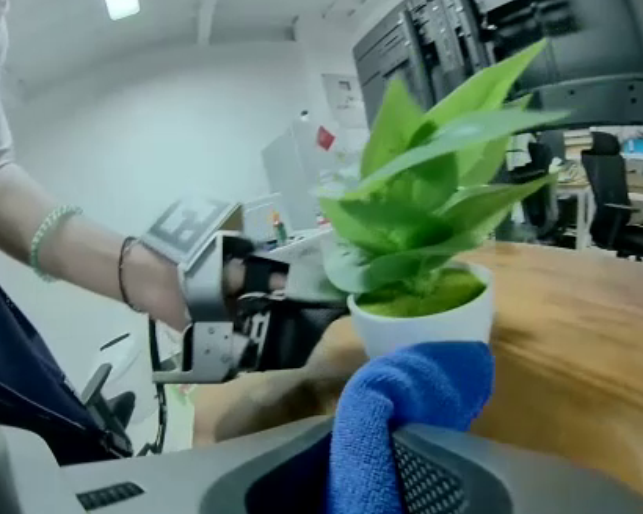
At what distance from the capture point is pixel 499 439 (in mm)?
90

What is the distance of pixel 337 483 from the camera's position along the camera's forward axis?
6.1cm

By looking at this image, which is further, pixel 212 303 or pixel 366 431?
pixel 212 303

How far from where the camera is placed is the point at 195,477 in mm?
46

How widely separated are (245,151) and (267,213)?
3.425 feet

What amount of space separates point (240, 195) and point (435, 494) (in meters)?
2.14

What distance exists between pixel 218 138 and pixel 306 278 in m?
2.13

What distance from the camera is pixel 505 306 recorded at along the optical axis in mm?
219

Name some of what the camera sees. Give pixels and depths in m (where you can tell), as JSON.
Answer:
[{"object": "cloth", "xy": [397, 392], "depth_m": 0.088}, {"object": "flower pot", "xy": [421, 323]}]

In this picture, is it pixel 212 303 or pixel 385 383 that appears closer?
pixel 385 383

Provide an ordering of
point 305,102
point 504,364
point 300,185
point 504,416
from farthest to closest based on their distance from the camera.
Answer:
point 305,102
point 300,185
point 504,364
point 504,416

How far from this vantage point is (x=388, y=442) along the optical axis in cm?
7.1

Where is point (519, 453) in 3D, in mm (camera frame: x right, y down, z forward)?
(60, 60, 41)

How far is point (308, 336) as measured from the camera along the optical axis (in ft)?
0.68

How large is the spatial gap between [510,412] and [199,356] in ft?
0.72

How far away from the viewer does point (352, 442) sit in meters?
0.07

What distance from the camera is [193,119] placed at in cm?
179.3

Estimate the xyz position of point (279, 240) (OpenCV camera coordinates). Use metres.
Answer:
(-0.194, -0.078, 1.130)
